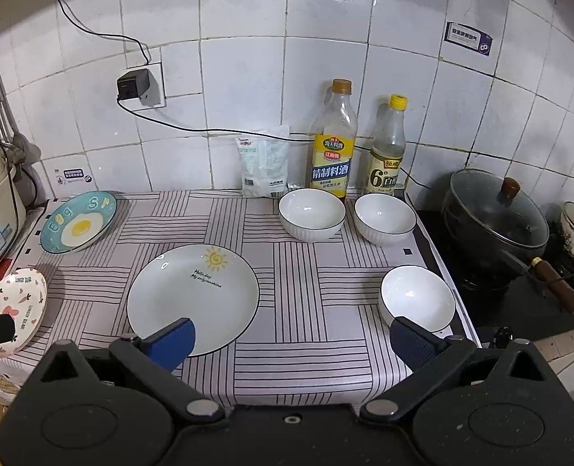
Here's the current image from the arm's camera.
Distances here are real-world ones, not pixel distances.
Input: From the point at (421,20), how far is the point at (261,11)?
Output: About 12 inches
Input: Find the depth of the point at (124,78).
Output: About 16 inches
Input: Quick one: the point at (323,365) nearer the lens than the point at (95,69)?
Output: Yes
Input: The point at (124,78) from the point at (95,69), distance?
Output: About 5 inches
Input: Estimate the distance from the camera to the point at (180,394).
Output: About 2 inches
Input: which of the point at (421,20) and the point at (55,211) does the camera see from farther away
Output: The point at (55,211)
Input: For the log: distance between the point at (180,394) and the point at (323,365)?
Output: About 14 inches
Input: does the camera sit more than 8 inches from the point at (261,11)
Output: Yes
